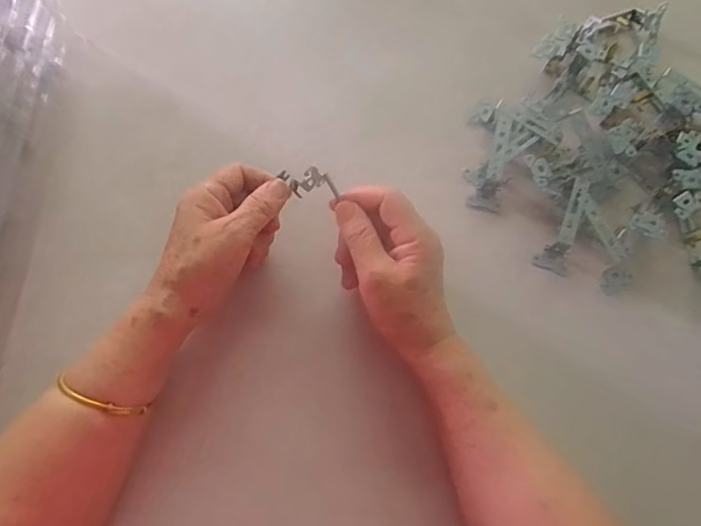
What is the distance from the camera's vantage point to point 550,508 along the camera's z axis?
0.33 meters

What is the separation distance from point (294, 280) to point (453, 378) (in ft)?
0.52

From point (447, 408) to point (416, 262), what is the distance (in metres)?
0.11

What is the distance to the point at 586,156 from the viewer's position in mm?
478

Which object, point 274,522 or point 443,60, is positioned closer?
point 274,522

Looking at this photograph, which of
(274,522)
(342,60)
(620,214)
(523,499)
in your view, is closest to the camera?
(523,499)

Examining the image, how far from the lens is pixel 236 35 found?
527 millimetres

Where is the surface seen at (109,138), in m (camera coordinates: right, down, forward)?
(-0.232, -0.120, 0.478)

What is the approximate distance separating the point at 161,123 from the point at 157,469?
1.038 ft

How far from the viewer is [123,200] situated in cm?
47.1

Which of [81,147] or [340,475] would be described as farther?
[81,147]

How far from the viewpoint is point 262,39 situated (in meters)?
0.52

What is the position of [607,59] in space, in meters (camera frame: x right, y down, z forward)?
(0.269, -0.213, 0.518)

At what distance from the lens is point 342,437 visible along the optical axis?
40.9cm

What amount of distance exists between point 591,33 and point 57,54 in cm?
54.2

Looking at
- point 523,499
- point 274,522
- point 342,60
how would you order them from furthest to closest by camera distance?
point 342,60 > point 274,522 > point 523,499

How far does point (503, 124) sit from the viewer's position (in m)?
0.47

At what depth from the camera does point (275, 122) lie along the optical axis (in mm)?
491

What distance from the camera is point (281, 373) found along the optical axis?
423 mm

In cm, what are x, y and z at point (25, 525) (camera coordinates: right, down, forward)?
(-20.8, 16.8, 31.7)

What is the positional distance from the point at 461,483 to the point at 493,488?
2.7 cm

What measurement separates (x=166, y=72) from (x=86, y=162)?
0.404 ft

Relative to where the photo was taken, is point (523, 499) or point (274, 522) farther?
point (274, 522)
